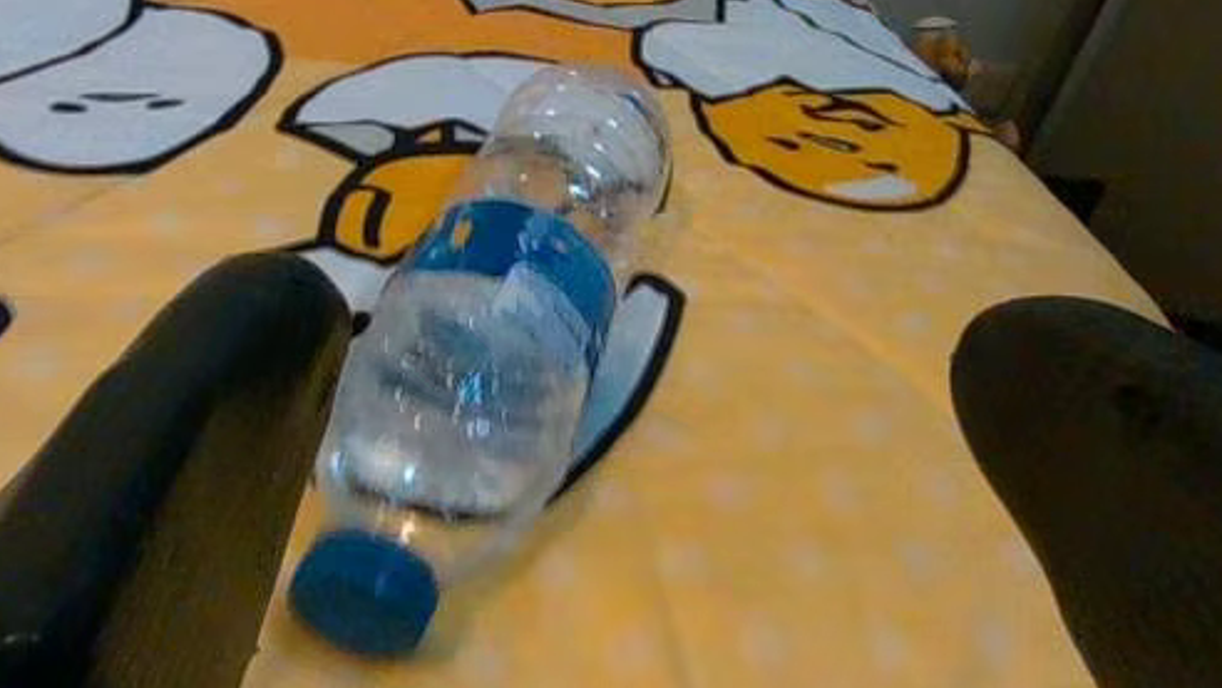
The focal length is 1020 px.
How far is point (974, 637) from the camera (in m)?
0.241
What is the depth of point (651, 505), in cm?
25.5
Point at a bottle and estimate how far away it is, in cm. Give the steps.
Pixel: (465, 376)
Endpoints: (370, 322), (584, 395)
Size in the image = √((584 - 370)² + (395 - 322)²) = 226 px
Real size ≈ 5.6 cm
Depth = focal length · real size / size in the image = 1020 · 5.6 / 226 = 25.3 cm
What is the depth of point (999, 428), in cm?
9.7
